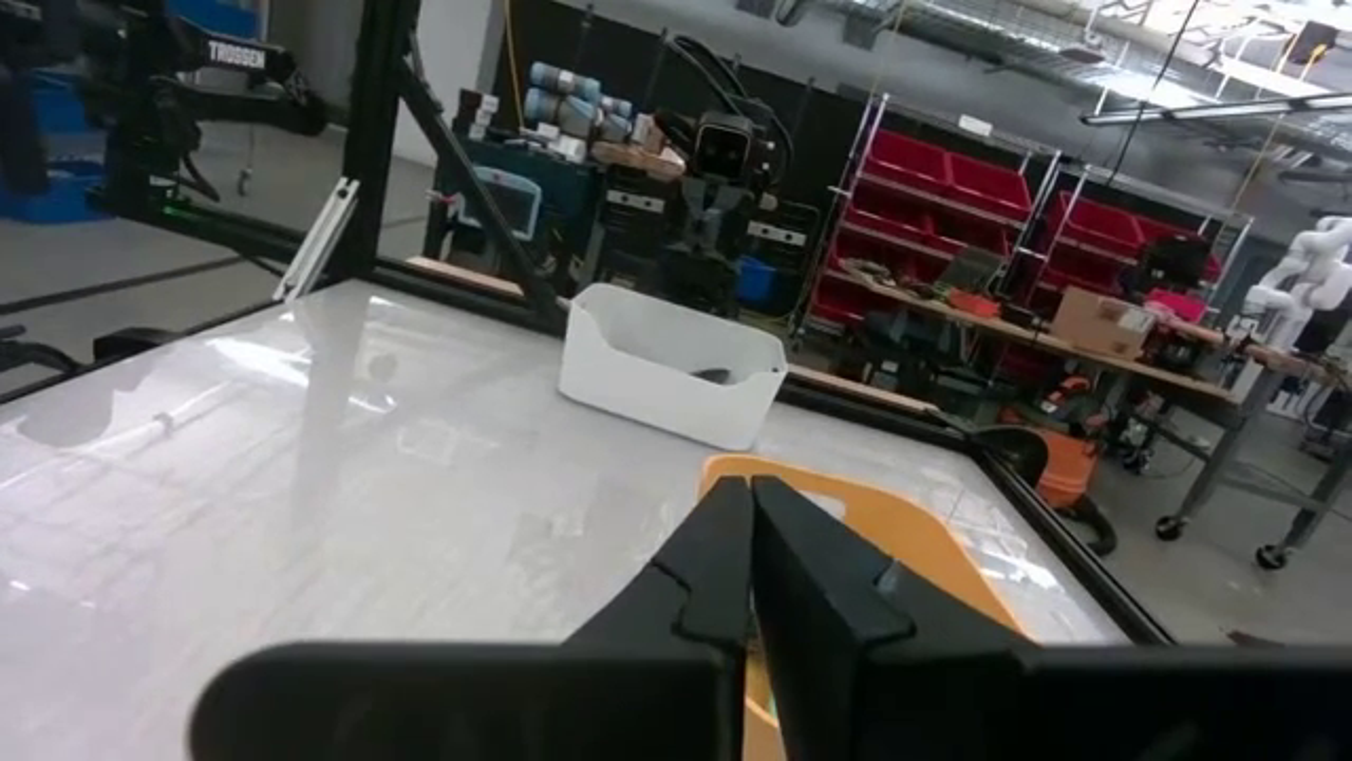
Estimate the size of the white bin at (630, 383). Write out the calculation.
Actual size ≈ 18.2 cm
Edges: (567, 336), (773, 399)
Apparent size = √((773 - 567)² + (399 - 336)²) = 215 px
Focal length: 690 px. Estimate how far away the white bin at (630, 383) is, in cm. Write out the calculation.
Distance = focal length × actual size / apparent size = 690 × 18.2 / 215 = 58.4 cm
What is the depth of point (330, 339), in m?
0.57
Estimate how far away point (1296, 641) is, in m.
2.55
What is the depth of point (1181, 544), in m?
3.16
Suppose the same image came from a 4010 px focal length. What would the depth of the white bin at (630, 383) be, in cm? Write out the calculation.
Distance = focal length × actual size / apparent size = 4010 × 18.2 / 215 = 339.5 cm
